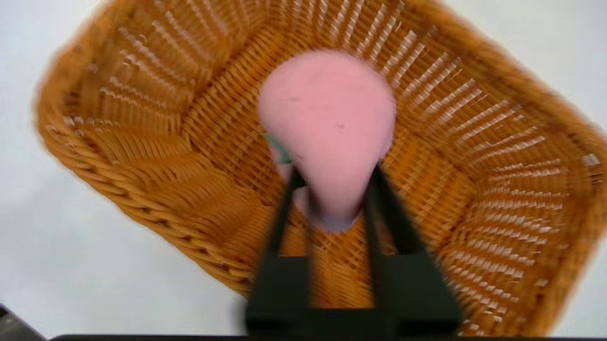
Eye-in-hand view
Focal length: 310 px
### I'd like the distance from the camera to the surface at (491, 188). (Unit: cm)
The camera sees the surface at (491, 188) at a depth of 26.3cm.

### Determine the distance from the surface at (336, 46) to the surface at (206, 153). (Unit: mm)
The real-world distance between the surface at (336, 46) and the surface at (206, 153) is approximately 144mm.

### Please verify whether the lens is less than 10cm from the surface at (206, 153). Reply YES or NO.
NO

